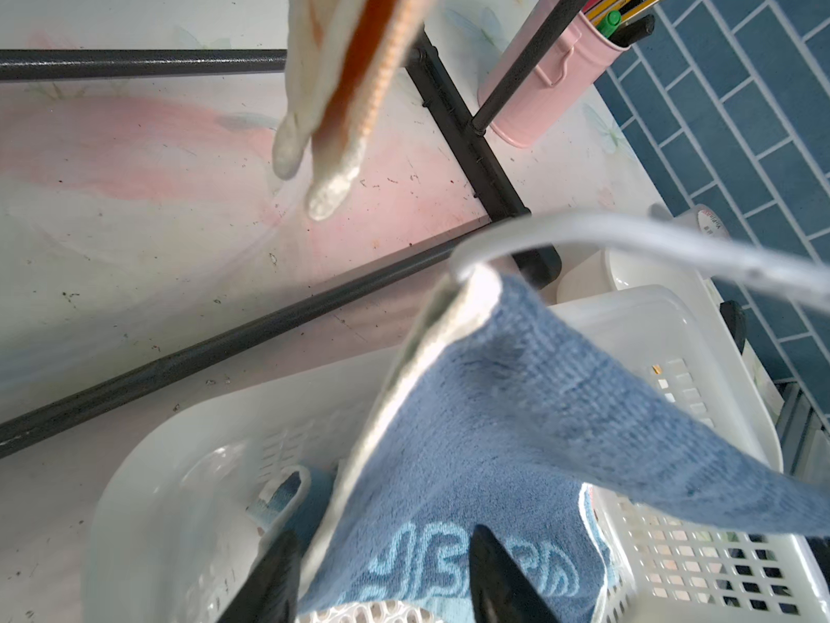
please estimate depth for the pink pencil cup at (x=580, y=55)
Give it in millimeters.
around 307 millimetres
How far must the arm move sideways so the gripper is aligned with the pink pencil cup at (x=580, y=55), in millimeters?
172 millimetres right
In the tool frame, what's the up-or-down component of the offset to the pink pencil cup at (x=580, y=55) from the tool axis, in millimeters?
154 millimetres up
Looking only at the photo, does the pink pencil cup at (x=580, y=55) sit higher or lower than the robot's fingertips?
higher
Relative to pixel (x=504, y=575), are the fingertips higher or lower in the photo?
higher
